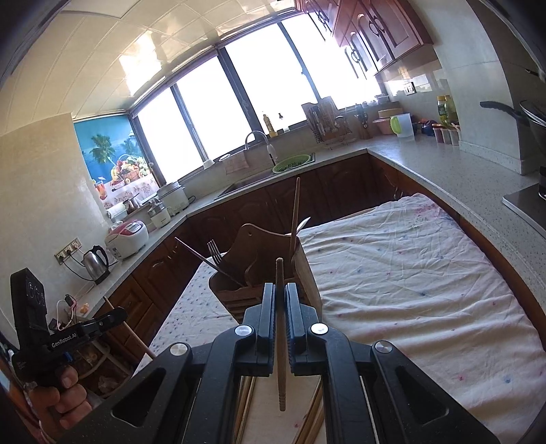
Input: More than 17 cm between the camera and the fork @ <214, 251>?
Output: Yes
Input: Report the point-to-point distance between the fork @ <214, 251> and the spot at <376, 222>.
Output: 40.1 cm
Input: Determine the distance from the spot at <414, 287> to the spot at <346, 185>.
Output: 108.0 cm
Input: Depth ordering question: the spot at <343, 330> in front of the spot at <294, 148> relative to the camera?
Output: Yes
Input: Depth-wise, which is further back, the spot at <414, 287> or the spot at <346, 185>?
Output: The spot at <346, 185>
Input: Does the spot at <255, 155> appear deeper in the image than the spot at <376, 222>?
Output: Yes
